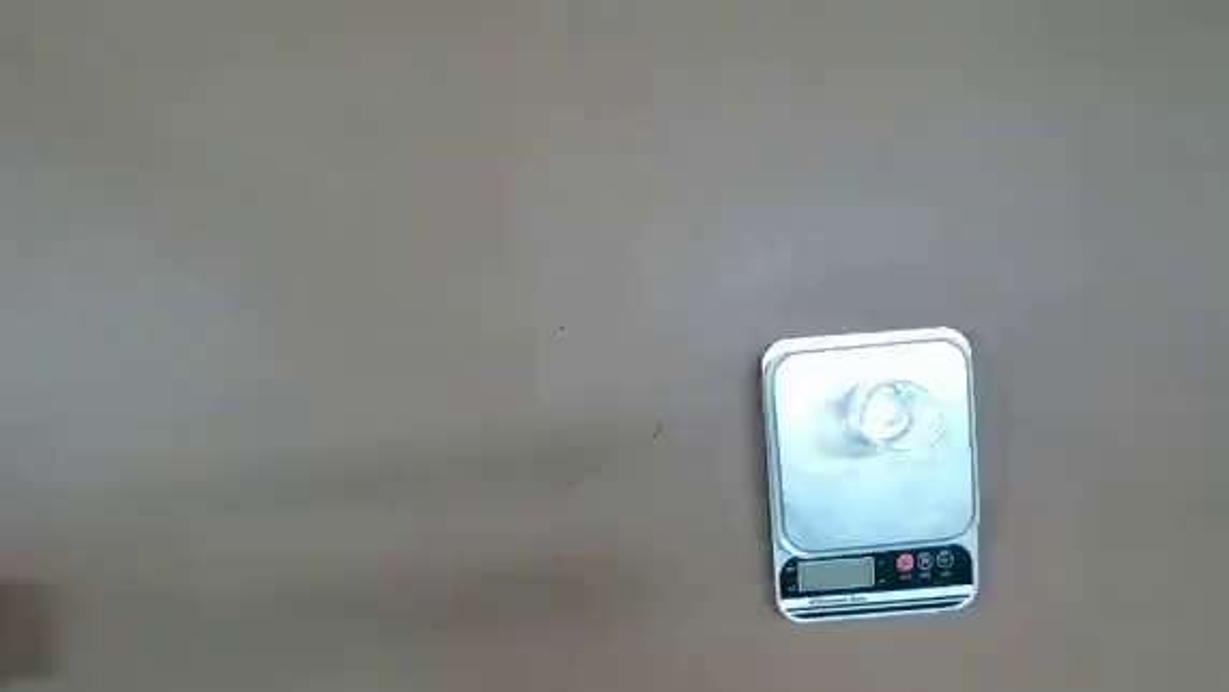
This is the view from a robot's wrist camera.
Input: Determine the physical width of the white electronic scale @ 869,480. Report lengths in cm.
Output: 14.7 cm
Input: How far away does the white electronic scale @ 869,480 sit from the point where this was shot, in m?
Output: 0.578 m
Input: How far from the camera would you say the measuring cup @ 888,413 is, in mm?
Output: 568 mm
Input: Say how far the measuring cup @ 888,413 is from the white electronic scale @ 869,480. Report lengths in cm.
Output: 4.8 cm
